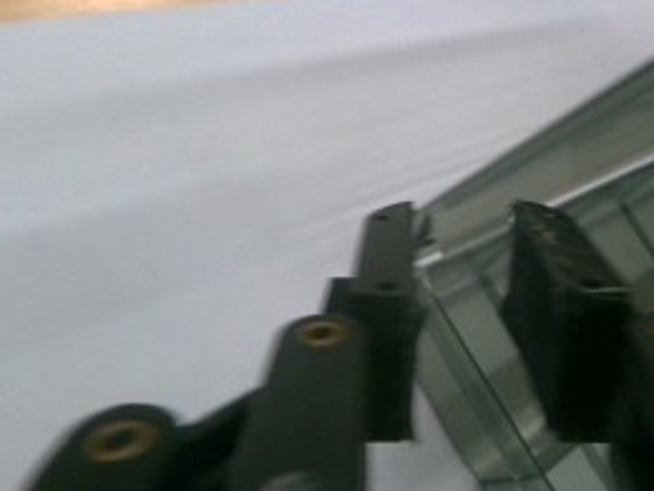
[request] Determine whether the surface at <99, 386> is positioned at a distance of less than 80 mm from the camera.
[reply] Nope
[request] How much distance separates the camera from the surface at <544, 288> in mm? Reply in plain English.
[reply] Approximately 83 mm.
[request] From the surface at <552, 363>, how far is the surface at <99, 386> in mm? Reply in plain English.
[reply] It's about 132 mm.
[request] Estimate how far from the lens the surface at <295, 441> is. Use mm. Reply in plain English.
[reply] It's 56 mm away.
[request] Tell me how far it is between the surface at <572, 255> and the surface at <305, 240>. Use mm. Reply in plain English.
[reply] Roughly 124 mm in a straight line.
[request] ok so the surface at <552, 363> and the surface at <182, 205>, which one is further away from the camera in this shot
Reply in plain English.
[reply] The surface at <182, 205> lies farther out.
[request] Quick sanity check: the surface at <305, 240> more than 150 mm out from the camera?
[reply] Yep
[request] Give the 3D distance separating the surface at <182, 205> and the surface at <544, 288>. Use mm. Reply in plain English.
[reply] My estimate is 141 mm.
